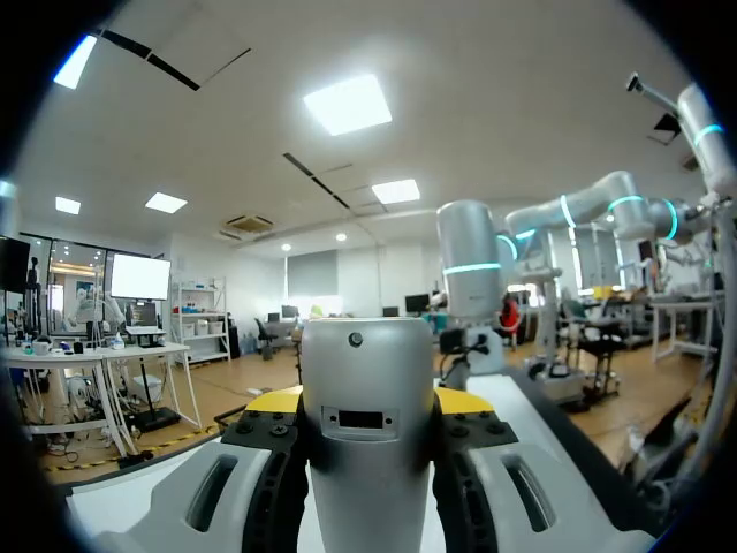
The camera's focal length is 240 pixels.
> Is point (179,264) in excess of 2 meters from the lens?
Yep.
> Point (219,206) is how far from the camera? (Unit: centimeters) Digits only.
306.5
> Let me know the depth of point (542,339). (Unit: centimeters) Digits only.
185.7
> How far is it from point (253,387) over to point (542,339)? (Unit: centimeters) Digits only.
338.5
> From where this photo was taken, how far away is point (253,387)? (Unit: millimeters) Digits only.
2728
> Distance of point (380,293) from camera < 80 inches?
Nope.
